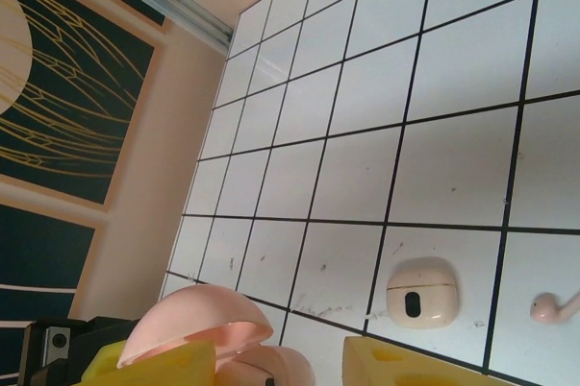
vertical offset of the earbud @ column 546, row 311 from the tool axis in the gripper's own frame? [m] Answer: Shift 0.085 meters down.
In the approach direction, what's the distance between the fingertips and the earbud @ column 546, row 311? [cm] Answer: 11.8 centimeters in the pointing direction.
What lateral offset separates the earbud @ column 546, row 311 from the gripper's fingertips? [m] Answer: About 0.170 meters right, I think.
